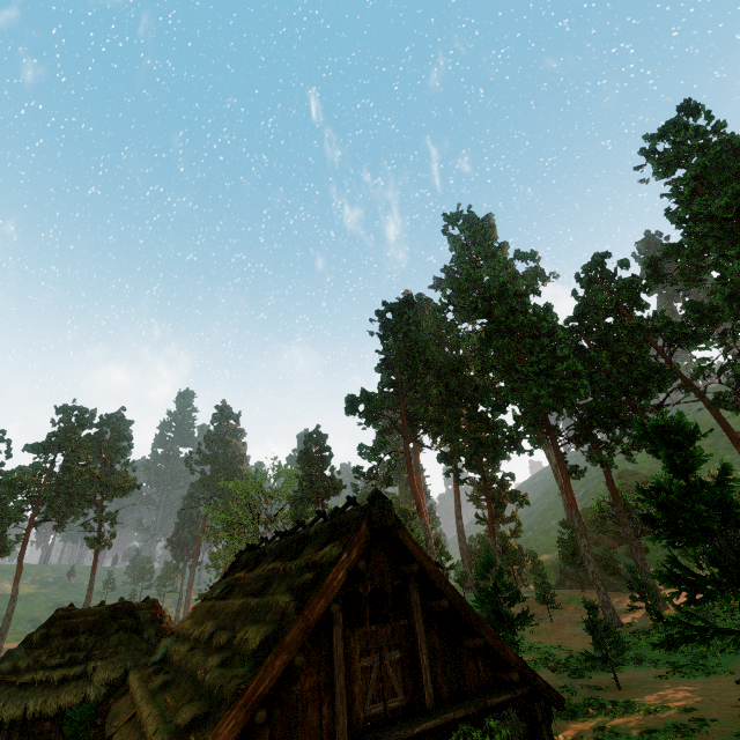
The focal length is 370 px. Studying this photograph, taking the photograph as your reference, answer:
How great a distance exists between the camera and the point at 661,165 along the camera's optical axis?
45.0 m

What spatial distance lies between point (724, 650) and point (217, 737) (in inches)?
999

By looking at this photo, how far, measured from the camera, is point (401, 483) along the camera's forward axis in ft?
242

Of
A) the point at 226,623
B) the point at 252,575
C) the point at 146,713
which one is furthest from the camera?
the point at 252,575

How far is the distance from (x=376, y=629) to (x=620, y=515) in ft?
101

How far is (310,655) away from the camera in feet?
23.5

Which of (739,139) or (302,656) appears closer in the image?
(302,656)

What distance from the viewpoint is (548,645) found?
25.2 meters

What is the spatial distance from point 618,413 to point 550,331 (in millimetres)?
9533

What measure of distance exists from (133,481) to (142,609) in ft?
175

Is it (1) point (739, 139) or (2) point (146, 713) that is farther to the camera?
(1) point (739, 139)

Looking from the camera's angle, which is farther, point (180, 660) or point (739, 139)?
point (739, 139)

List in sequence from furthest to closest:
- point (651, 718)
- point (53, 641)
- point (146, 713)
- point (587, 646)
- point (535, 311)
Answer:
point (535, 311) → point (587, 646) → point (53, 641) → point (651, 718) → point (146, 713)

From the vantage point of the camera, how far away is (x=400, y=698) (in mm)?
7629

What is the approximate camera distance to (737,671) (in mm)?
16938

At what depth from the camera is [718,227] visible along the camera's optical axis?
3259 centimetres

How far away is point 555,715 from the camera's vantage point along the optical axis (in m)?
15.0

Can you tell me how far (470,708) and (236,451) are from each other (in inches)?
3024

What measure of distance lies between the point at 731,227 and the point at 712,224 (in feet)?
9.30

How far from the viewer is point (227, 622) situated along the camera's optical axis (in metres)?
9.93

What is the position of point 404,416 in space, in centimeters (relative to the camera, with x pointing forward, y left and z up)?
(4281, -395, -542)

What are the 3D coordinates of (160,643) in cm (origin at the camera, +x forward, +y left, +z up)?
(1402, 795, -1036)

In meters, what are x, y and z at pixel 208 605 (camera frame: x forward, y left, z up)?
(13.05, 5.69, -8.30)
